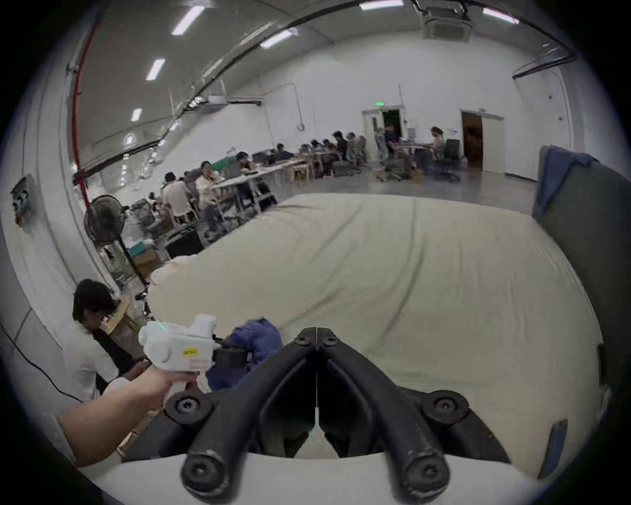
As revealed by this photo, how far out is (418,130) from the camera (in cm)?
481.5

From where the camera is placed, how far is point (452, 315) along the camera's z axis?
0.38 metres

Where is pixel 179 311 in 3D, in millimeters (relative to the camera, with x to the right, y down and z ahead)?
(-541, 234, 591)

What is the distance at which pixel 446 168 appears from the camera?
3.40 metres

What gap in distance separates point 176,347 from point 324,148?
567.3cm

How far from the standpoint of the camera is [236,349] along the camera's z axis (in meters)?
0.34

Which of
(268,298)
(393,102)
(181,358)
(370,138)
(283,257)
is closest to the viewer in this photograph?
(181,358)

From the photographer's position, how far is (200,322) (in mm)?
330

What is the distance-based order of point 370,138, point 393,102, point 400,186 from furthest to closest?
point 370,138 → point 393,102 → point 400,186

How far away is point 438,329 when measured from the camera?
36.6cm

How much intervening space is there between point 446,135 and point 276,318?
284.29 inches

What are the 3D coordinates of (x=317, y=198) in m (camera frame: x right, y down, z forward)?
(0.015, -0.433, 1.448)

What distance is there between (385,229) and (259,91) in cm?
998.1

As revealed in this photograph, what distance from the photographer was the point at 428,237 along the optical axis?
705mm

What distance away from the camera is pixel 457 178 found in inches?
125.93

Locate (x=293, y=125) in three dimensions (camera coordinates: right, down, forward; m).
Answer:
(-0.969, -5.567, 6.928)

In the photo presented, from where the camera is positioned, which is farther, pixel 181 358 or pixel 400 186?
pixel 400 186

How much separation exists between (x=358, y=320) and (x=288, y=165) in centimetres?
227.4

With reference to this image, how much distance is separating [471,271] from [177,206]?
381.8 cm

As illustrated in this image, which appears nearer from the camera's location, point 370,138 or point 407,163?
point 407,163

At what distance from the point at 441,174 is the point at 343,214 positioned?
158.58 inches

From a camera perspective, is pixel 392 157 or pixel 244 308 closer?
pixel 244 308

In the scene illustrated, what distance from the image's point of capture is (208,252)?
0.99m
